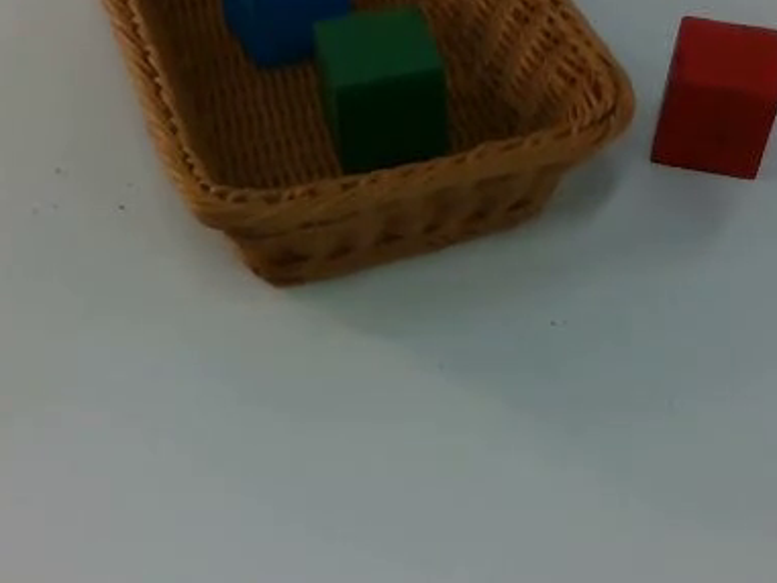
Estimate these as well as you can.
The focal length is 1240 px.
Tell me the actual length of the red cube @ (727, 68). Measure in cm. 6.6 cm
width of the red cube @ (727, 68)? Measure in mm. 47 mm
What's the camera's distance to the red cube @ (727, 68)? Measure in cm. 55.0 cm
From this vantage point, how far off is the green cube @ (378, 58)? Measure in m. 0.533 m
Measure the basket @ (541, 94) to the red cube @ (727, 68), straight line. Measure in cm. 8.1 cm
